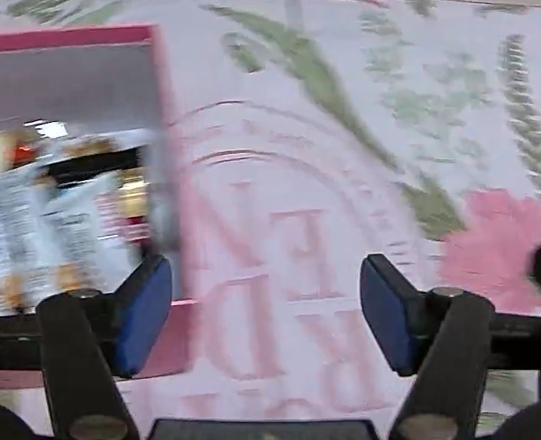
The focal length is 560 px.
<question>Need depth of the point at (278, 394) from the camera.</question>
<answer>34.6 cm.</answer>
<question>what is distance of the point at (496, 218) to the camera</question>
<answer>44.0 cm.</answer>
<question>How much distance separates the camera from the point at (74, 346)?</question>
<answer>8.4 cm.</answer>
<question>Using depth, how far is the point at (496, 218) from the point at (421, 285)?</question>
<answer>9.8 cm.</answer>
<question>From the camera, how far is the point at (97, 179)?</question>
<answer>29.8 cm.</answer>
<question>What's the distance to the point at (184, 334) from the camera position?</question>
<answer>28.8 cm.</answer>
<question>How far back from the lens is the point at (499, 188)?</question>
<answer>45.8 cm.</answer>
